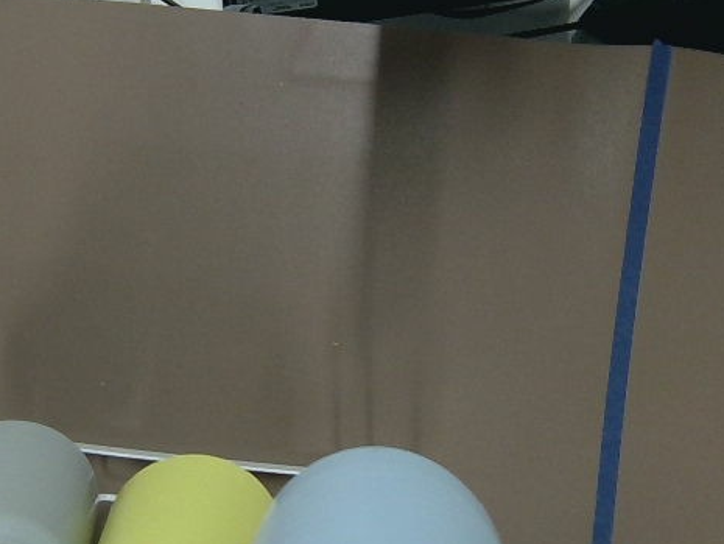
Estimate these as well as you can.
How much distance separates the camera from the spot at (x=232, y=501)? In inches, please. ~10.4 inches.
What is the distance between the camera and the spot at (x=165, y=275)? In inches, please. ~15.2 inches.
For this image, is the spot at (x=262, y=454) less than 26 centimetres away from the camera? No.
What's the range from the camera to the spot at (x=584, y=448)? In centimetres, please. ~38.4 centimetres.
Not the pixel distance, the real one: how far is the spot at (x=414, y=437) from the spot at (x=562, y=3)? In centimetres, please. ~31.3 centimetres.
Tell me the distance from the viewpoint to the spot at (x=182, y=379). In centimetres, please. ~38.3 centimetres.
